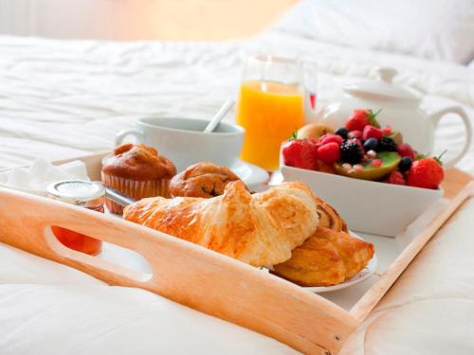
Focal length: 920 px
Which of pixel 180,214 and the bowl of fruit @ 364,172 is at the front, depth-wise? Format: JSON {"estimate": "pixel 180,214"}
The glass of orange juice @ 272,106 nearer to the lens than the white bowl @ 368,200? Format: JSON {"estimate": false}
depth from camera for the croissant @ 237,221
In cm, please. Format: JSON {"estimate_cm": 64.7}
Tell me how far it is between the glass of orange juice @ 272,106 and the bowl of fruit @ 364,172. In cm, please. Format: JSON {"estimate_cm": 23.8}
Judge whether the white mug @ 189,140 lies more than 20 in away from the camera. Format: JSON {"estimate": true}
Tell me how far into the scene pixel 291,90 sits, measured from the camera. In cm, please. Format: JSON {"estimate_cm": 103.4}
